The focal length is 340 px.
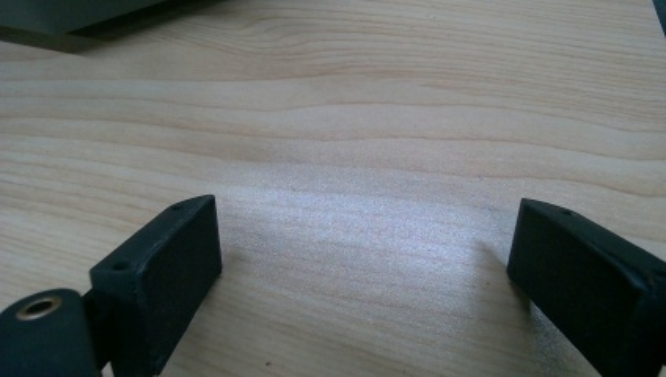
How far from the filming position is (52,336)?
0.112 ft

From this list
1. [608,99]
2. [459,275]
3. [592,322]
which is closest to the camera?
[592,322]

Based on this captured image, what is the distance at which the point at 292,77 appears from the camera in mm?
91

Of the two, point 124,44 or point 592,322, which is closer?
point 592,322

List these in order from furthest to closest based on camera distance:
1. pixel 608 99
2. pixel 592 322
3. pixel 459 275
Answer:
pixel 608 99 → pixel 459 275 → pixel 592 322

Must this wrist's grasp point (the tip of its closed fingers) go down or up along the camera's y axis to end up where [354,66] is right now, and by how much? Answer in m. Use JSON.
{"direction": "up", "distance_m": 0.040}

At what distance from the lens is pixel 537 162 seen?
8.0 centimetres

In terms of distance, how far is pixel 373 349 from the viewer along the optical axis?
0.199 feet

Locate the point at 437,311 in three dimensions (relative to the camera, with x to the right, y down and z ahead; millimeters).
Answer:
(20, 23, 64)

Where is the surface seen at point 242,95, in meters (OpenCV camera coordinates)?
(-0.023, -0.024, 0.088)

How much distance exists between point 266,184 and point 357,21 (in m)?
0.060

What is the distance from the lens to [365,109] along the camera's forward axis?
0.283ft

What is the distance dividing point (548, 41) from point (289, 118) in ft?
0.264

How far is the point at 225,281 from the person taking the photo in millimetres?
66

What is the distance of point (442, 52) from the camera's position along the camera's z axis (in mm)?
96

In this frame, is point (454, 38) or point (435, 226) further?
point (454, 38)

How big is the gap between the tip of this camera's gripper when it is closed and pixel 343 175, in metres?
0.037

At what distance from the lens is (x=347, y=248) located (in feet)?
0.227

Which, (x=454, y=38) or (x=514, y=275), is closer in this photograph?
(x=514, y=275)

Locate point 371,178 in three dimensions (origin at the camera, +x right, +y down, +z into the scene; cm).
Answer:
(0.9, -0.2, 7.7)

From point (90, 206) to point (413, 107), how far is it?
0.078 meters

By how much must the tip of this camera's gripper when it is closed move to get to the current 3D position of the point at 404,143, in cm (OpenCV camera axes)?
(0.8, -1.7, -3.1)

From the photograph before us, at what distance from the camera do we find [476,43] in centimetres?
9.9

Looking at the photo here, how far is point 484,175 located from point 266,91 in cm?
5.7

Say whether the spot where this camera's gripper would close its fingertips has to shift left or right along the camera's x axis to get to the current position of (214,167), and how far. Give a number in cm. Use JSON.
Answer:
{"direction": "left", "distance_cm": 3.6}

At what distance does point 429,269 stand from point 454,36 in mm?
71

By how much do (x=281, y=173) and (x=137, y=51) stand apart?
5.8 centimetres
